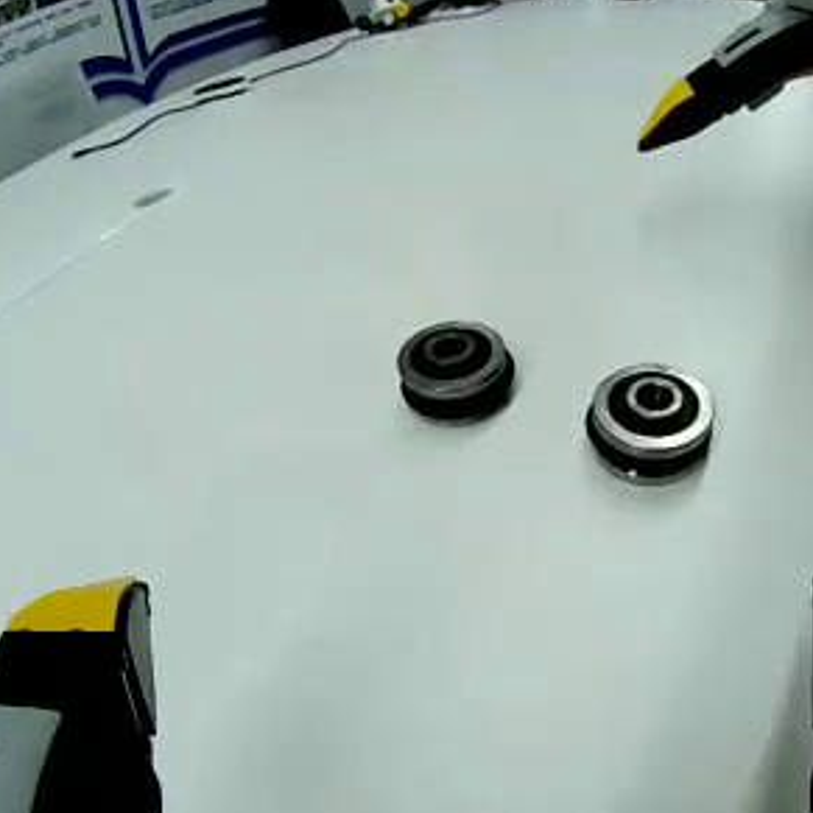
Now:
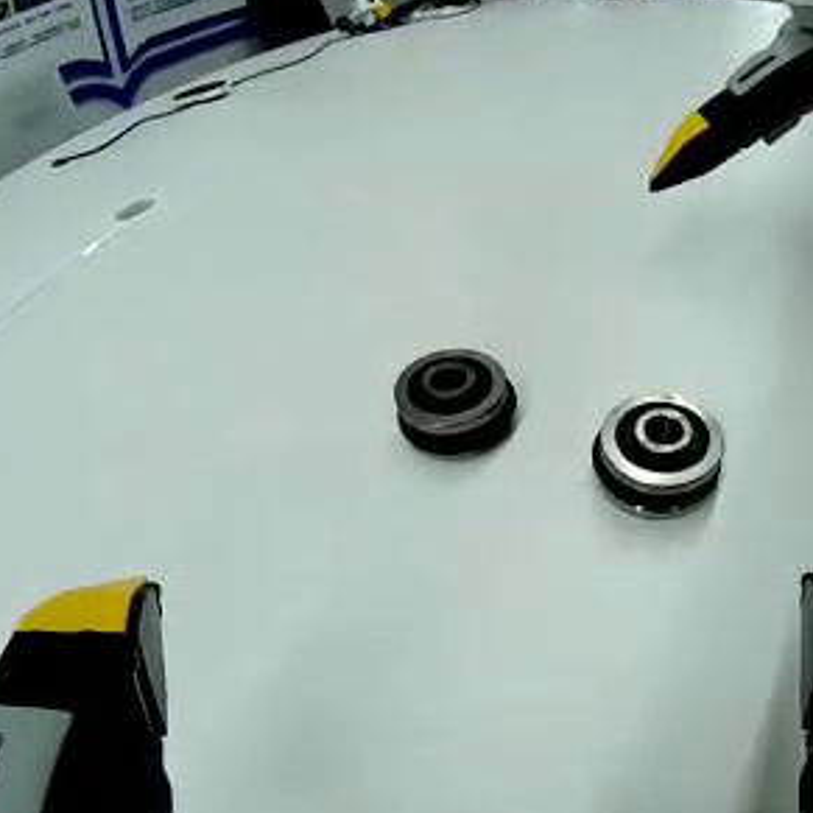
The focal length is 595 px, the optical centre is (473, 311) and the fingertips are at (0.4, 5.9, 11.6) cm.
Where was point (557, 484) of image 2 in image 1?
[553, 451]
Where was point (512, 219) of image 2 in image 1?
[516, 204]
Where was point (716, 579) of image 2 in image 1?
[712, 548]
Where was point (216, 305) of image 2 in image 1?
[229, 287]
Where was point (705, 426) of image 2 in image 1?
[695, 392]
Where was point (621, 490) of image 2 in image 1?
[614, 455]
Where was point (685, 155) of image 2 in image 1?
[671, 119]
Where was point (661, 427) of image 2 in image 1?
[652, 395]
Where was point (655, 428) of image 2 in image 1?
[646, 395]
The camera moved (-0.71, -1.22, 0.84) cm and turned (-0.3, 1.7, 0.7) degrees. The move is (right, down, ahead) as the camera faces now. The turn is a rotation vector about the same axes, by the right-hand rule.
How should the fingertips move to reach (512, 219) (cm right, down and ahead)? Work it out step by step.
In image 1: (516, 204)
Lens distortion: small
With the camera's turn undone = (516, 204) rotated by (0.3, -1.7, -0.7) degrees = (497, 201)
Parallax in y = 201 - 219 = -18 px
Pixels from centre = 201 - 311 = -110 px
Depth = (focal length * move down - pixels from centre * move ahead) / parallax = (595 * (-1.22) - (-110) * 0.84) / (-18) = (-725.9 - (-92.4)) / (-18) = -633.5 / (-18) = 35.2 cm
Right of the camera = (x - centre x) * depth / focal length = (512 - 473) * 35.2 / 595 = 2.3 cm
Down from the camera = (y - centre y) * depth / focal length = (219 - 311) * 35.2 / 595 = -5.4 cm
From the fingertips = (right, down, depth) - fingertips = (2.3, -5.4, 35.2) - (0.4, 5.9, 11.6) = (1.9, -11.3, 23.6) cm
Is that point where the fingertips would close? no
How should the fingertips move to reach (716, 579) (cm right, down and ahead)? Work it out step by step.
In image 1: (712, 548)
Lens distortion: too large to triangulate
Estimated depth ≈ 15.5 cm
Right of the camera ≈ 7.3 cm
Down from the camera ≈ 8.1 cm
From the fingertips = (right, down, depth) - fingertips = (7.3, 8.1, 15.5) - (0.4, 5.9, 11.6) = (6.9, 2.2, 3.9) cm
Is that point where the fingertips would close? no
